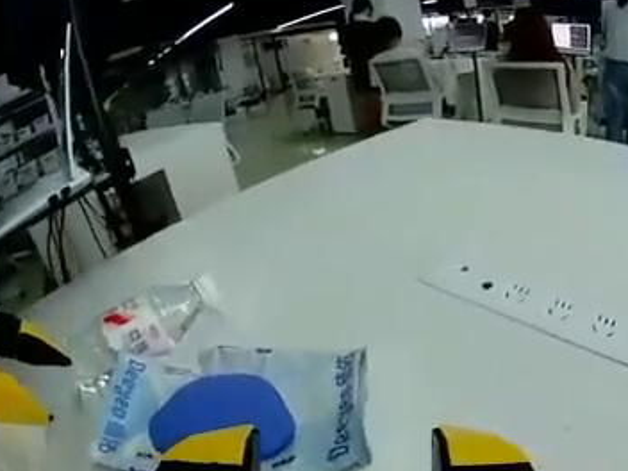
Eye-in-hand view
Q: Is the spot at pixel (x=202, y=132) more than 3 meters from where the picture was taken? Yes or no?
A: No
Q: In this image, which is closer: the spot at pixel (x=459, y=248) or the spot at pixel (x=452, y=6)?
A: spot at pixel (x=459, y=248)
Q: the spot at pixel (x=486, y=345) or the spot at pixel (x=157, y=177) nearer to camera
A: spot at pixel (x=486, y=345)
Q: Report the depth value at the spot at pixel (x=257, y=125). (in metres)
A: 4.90
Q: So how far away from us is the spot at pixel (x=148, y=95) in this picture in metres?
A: 4.66
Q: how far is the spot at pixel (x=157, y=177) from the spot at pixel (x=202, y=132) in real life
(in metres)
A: 0.35
